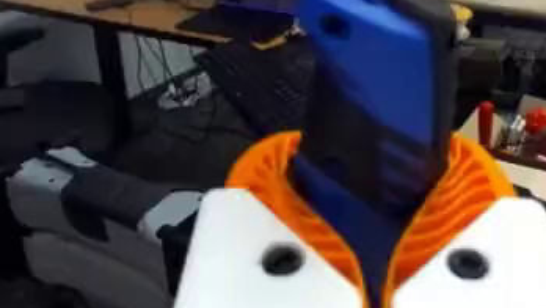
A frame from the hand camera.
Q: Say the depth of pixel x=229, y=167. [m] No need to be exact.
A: Depth: 2.48 meters.
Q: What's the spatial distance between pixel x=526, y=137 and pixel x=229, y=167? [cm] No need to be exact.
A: Close to 154 centimeters.
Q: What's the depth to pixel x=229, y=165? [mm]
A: It's about 2488 millimeters away.
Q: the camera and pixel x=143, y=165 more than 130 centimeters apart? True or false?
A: True
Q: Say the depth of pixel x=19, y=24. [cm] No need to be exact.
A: Roughly 219 centimeters from the viewpoint.
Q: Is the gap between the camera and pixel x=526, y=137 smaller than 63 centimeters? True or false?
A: False
